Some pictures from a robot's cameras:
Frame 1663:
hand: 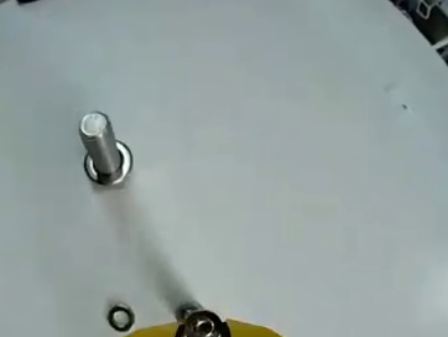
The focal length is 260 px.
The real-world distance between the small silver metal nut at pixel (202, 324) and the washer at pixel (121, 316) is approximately 8 centimeters.
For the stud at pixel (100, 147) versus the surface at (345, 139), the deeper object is the surface at (345, 139).
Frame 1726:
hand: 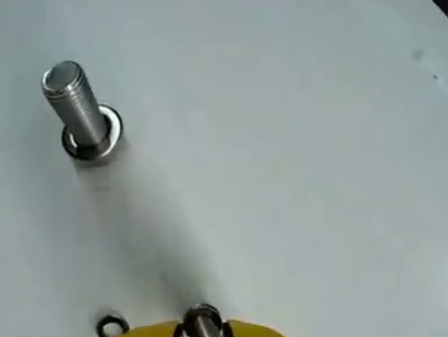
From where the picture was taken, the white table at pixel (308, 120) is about 19 centimeters away.
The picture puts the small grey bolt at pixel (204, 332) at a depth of 10 centimeters.
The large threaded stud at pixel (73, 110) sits 10 centimeters from the camera.
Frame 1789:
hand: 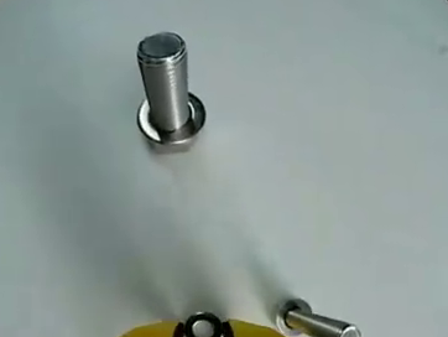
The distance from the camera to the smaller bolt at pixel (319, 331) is 8 centimeters.
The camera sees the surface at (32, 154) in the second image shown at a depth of 14 centimeters.
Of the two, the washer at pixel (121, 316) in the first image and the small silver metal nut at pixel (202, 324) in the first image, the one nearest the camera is the small silver metal nut.
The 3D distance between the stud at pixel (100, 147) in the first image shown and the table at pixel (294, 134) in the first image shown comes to 18 centimeters.
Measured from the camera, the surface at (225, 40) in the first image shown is 29 centimeters away.
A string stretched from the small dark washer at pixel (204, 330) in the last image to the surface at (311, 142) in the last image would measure 13 centimeters.
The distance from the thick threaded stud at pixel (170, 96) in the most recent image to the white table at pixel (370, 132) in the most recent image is 15 centimeters.
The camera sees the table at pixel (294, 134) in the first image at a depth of 26 centimeters.
